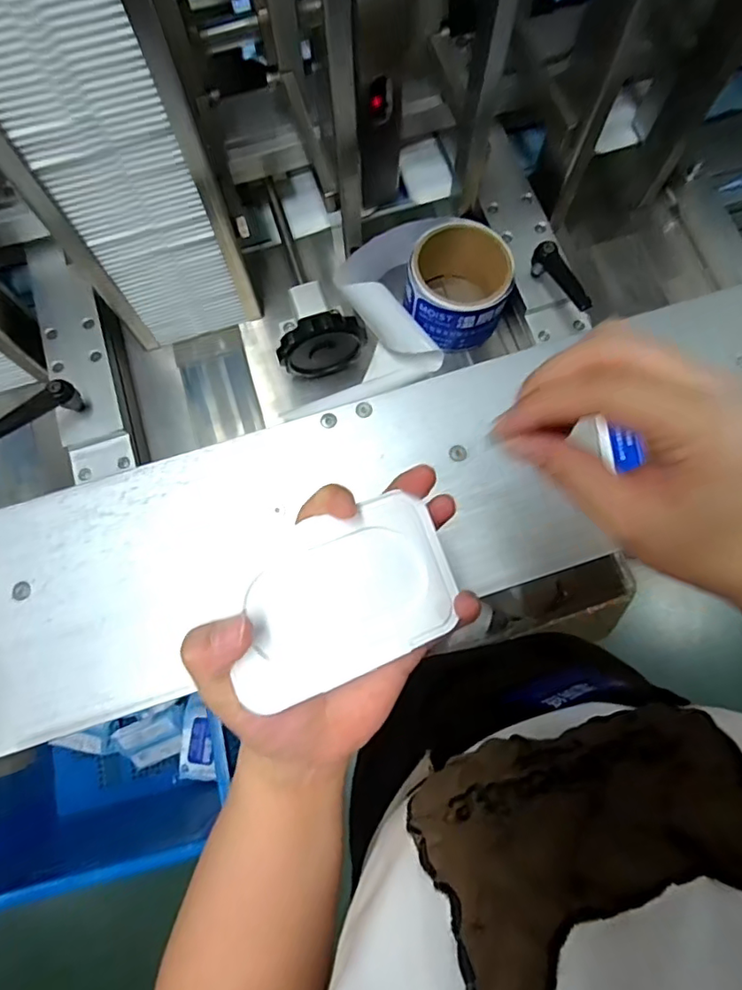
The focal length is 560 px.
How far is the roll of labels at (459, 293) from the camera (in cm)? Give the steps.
Edges: (459, 219), (459, 351)
Physical size ≈ 11.7 cm
Apparent size = 351 - 219 = 132 px
Distance = focal length * physical size / apparent size = 560 * 11.7 / 132 = 49.6 cm
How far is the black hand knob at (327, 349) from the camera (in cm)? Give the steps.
Edges: (280, 341), (366, 341)
Physical size ≈ 7.4 cm
Apparent size = 366 - 280 = 86 px
Distance = focal length * physical size / apparent size = 560 * 7.4 / 86 = 48.2 cm
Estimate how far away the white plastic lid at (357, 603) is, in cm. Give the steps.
Edges: (230, 680), (456, 582)
Physical size ≈ 11.4 cm
Apparent size = sqrt((456 - 230)^2 + (680 - 582)^2) = 246 px
Distance = focal length * physical size / apparent size = 560 * 11.4 / 246 = 26.0 cm
